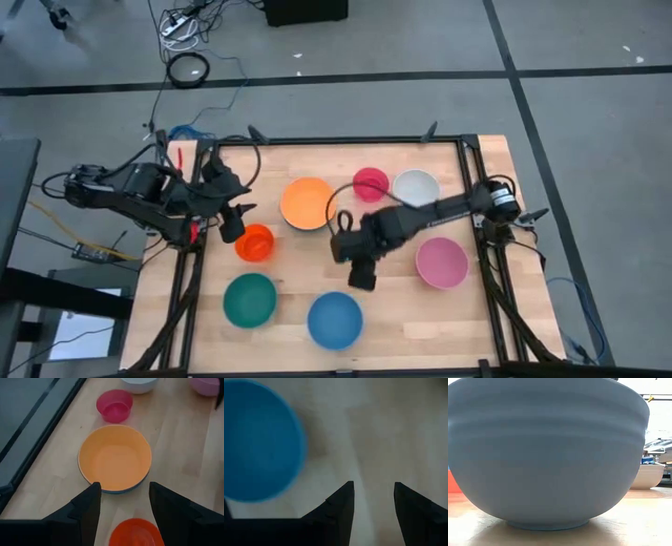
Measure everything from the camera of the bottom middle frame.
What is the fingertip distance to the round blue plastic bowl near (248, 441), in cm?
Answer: 23.4
